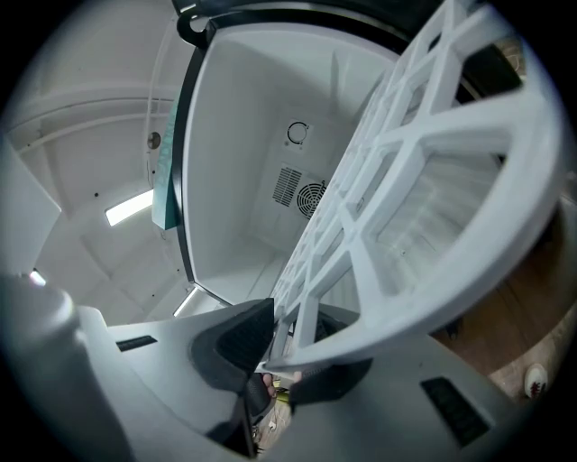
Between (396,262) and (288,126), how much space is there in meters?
0.396

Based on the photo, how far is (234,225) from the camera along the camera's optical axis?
0.954 ft

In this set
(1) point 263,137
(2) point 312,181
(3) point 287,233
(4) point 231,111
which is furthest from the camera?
(3) point 287,233

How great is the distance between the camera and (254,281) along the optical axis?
0.283 m

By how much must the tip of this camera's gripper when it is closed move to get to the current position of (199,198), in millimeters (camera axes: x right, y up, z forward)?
(-105, 97, 50)

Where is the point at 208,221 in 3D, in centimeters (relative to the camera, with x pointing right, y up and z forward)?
(-12.1, 1.6, 19.7)

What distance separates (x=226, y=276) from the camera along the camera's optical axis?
26.9 centimetres

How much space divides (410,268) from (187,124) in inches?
17.08

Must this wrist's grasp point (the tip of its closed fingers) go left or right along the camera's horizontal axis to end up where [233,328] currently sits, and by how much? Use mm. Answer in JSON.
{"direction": "left", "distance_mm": 22}

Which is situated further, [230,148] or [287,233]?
[287,233]

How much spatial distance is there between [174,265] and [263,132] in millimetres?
4147

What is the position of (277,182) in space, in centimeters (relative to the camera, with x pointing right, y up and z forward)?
(-2.0, 11.5, 30.8)

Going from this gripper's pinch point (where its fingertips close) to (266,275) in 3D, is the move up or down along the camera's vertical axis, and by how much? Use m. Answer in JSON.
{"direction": "down", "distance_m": 0.050}

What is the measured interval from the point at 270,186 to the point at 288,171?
0.056 meters

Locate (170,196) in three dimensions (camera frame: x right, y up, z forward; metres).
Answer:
(-0.146, 0.045, 0.140)

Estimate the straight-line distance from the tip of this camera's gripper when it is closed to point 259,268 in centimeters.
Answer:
21.9

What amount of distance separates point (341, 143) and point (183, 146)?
266 mm

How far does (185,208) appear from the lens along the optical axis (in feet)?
0.480

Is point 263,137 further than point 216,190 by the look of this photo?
Yes

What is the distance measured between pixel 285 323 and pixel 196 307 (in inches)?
184.82

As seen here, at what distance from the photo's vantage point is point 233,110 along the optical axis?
125 mm

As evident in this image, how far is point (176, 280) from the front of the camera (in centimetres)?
313.5

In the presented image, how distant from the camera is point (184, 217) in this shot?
15.4 centimetres

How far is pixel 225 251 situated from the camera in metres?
0.290

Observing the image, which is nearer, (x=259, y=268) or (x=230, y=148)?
(x=230, y=148)

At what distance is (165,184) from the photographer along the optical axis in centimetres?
12.9

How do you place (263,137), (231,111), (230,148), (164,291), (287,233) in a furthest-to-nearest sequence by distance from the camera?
(164,291), (287,233), (263,137), (230,148), (231,111)
